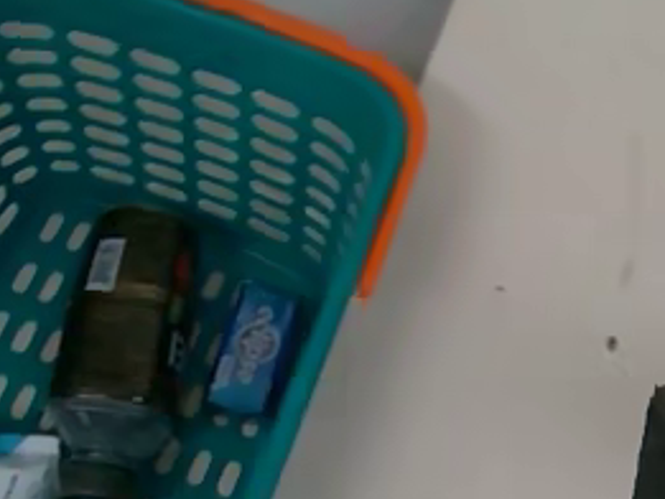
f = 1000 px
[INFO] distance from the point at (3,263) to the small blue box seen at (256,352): 167 mm.
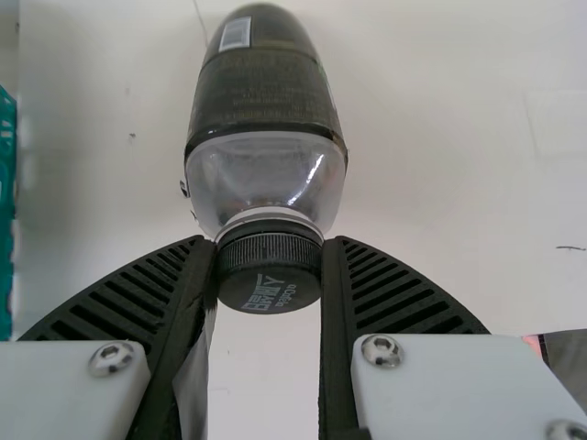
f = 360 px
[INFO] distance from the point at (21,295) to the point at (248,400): 147 mm.
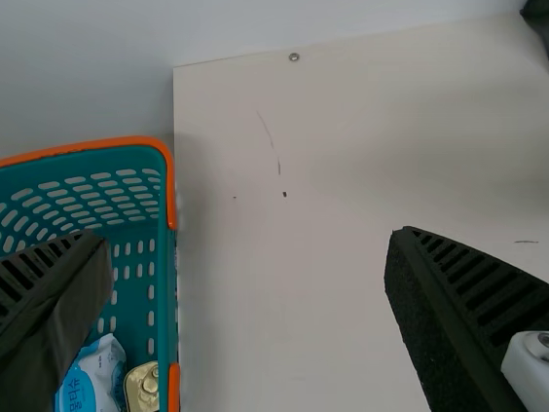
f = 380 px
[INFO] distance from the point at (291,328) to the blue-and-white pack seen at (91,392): 260 mm.
